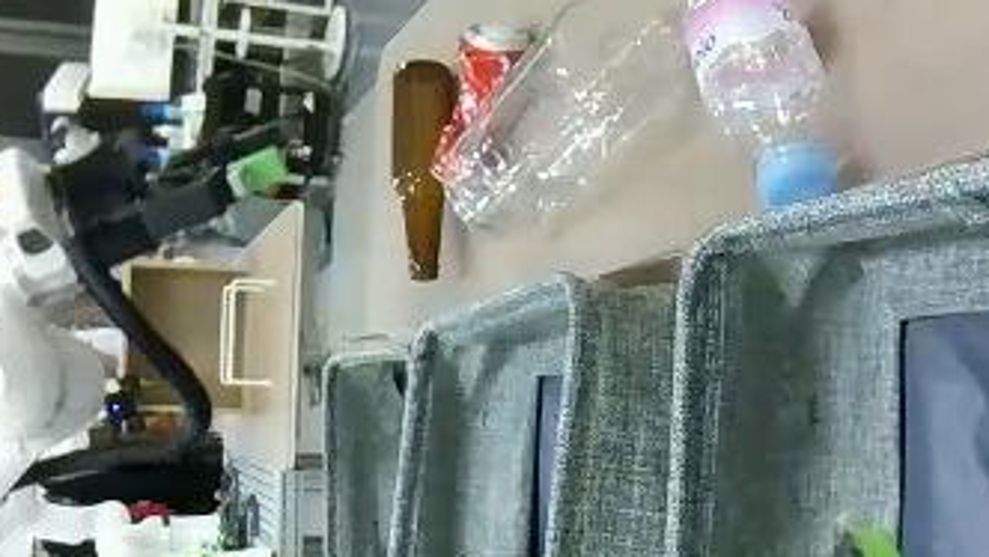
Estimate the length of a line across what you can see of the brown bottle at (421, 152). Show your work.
Physical span: about 19.4 cm
Edges: (416, 278), (425, 60)
Span in pixels = sqrt((425 - 416)^2 + (278 - 60)^2) = 218 px
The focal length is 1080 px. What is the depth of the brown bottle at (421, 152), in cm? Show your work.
Distance from the camera = focal length * physical span / span in pixels = 1080 * 19.4 / 218 = 96.1 cm
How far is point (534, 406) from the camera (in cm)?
71.6
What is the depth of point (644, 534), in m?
0.463
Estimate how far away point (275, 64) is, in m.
5.210
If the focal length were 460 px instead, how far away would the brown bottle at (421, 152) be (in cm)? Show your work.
Distance from the camera = focal length * physical span / span in pixels = 460 * 19.4 / 218 = 40.9 cm
